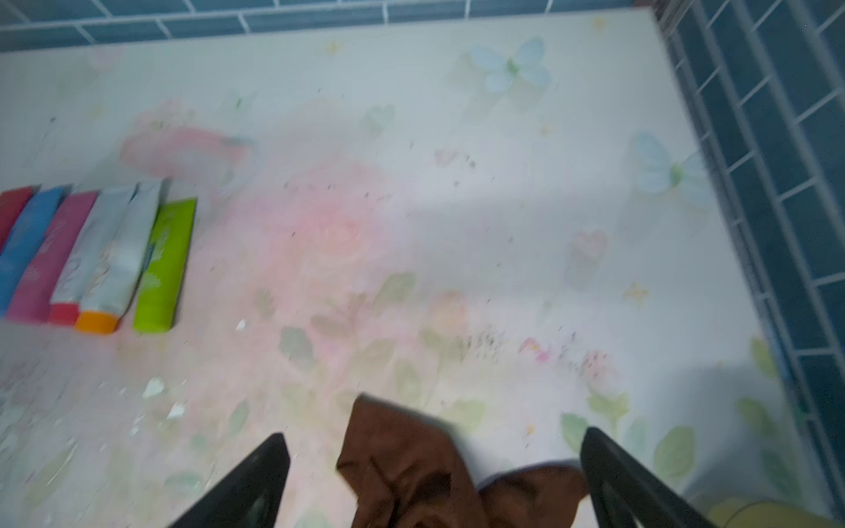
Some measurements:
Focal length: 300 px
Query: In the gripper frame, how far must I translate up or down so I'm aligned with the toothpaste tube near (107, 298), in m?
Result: Shift 0.079 m down.
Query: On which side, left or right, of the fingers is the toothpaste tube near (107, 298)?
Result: Left!
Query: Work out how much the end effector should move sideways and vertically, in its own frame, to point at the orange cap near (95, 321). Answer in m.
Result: The alignment correction needed for the orange cap near (95, 321) in gripper coordinates is 0.352 m left and 0.097 m down.
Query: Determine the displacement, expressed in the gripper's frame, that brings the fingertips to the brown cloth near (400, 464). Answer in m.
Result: Go 0.024 m left, 0.187 m down and 0.110 m forward.
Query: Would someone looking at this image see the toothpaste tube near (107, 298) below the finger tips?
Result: No.
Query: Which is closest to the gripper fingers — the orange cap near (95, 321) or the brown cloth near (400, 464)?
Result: Pretty sure it's the brown cloth.
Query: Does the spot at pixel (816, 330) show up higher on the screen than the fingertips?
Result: Yes.
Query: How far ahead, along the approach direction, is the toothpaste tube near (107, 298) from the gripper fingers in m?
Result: 0.209 m forward.
